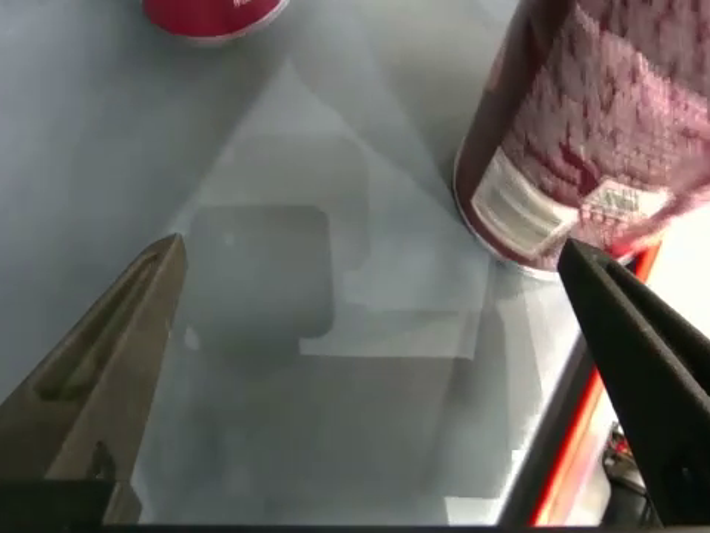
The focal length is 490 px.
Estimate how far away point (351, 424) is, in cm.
15.7
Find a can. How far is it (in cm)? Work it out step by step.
Position in the image: (227, 22)
Opposite edges: (153, 22), (269, 22)
Apparent size = 269 - 153 = 116 px
Physical size ~ 4.5 cm
Distance from the camera = focal length * physical size / apparent size = 490 * 4.5 / 116 = 19.0 cm
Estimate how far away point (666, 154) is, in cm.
9.3
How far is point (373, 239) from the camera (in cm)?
17.3
